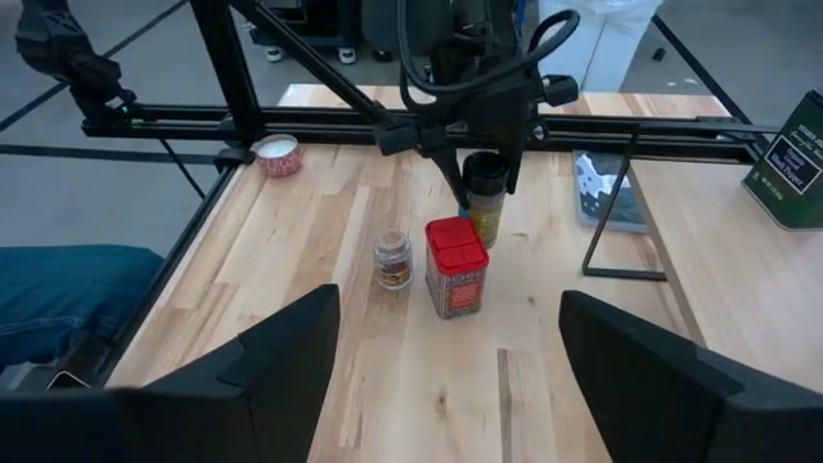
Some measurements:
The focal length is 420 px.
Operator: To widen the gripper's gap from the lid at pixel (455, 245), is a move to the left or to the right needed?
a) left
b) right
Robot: a
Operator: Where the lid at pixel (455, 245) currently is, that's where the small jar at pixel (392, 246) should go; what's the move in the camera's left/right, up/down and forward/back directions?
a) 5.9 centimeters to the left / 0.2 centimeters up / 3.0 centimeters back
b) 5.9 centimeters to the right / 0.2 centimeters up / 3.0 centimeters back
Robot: b
